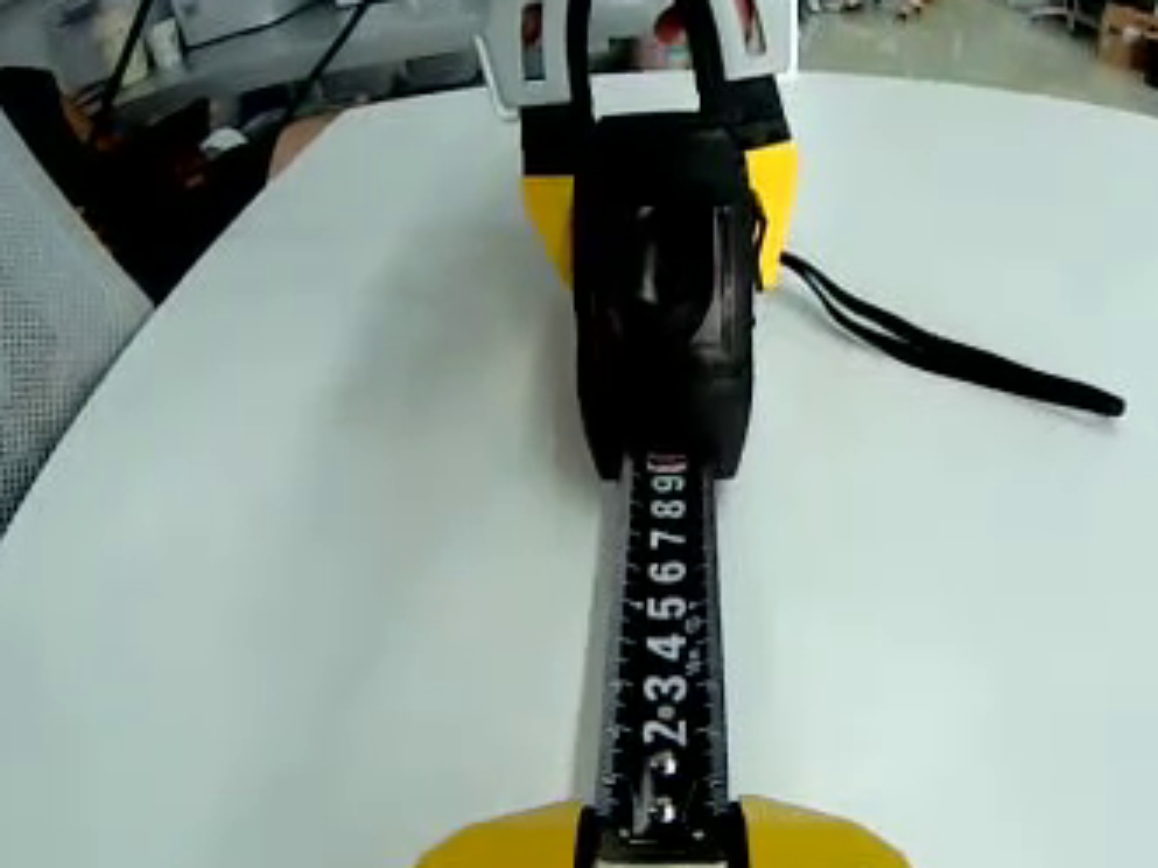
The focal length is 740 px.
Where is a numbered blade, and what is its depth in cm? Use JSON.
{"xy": [662, 789], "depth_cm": 11.8}
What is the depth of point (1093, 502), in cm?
19.7
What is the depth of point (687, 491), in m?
0.18
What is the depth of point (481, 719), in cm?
15.9
